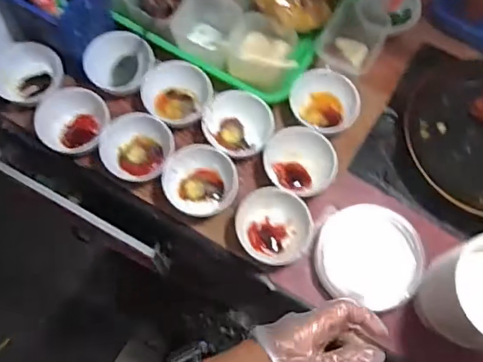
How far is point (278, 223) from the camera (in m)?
0.629
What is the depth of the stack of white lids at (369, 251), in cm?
64.5
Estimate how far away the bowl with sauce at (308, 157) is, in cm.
67.2
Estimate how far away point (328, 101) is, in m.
0.684
